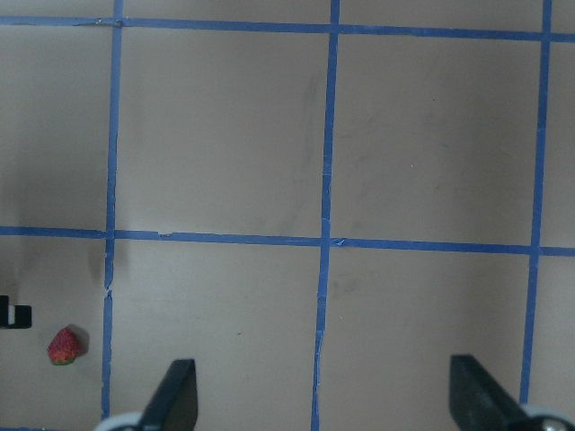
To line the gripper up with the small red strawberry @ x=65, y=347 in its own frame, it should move 26.3 cm to the left and 11.8 cm down.
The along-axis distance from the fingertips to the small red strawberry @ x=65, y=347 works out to 28.7 cm.
